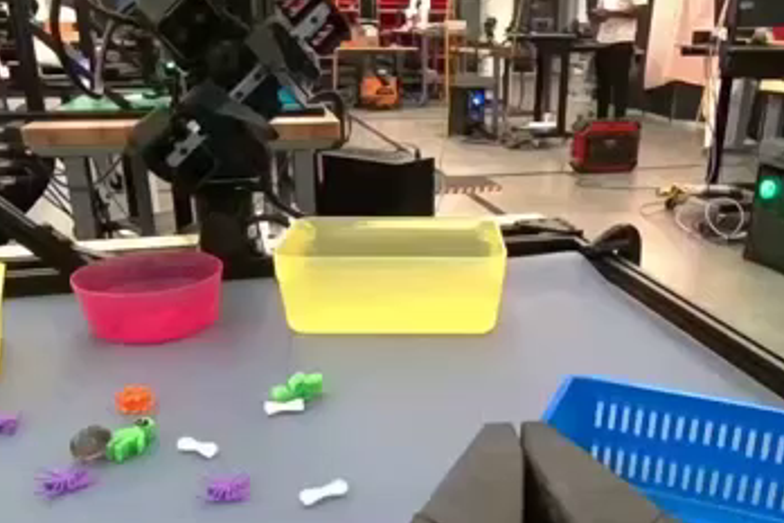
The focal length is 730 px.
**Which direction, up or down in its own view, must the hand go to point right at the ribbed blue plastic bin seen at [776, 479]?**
down

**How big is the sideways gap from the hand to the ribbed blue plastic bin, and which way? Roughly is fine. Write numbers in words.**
one hundred fifty-four millimetres to the right

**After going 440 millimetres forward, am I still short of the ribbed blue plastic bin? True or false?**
false

